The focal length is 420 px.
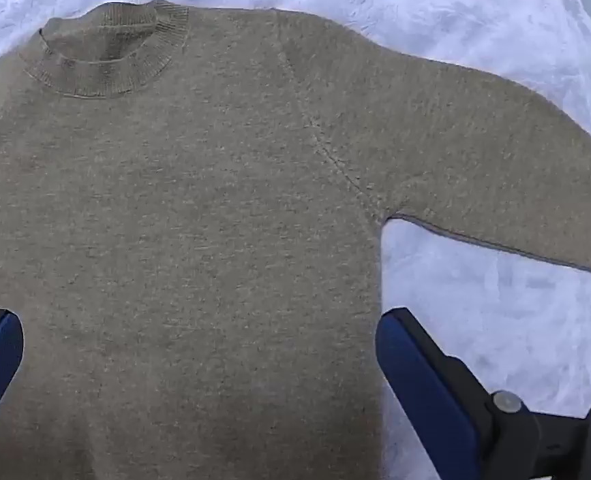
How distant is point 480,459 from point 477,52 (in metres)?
0.35

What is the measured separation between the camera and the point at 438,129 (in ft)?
1.02

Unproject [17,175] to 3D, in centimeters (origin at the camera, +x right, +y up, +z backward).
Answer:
(-22.3, 5.0, -28.5)

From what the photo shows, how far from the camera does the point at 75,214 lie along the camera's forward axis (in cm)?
28.5

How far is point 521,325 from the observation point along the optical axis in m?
0.28

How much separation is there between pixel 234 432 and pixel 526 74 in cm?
36.2

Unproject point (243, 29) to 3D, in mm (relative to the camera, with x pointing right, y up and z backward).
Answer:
(-38, 175, -321)

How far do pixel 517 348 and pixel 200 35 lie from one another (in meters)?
0.36

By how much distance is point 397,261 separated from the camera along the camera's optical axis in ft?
0.99

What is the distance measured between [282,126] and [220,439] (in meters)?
0.23

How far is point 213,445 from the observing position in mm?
259

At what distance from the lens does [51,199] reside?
28.5 centimetres

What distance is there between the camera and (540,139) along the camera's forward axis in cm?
30.5

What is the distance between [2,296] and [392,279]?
0.29 meters

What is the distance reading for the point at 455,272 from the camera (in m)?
0.30

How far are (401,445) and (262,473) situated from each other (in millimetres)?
96

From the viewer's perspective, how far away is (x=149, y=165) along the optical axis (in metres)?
0.30

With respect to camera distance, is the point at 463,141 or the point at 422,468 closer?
the point at 422,468

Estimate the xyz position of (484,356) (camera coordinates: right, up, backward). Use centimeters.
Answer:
(14.1, -8.6, -27.9)

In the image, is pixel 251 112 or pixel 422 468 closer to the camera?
pixel 422 468
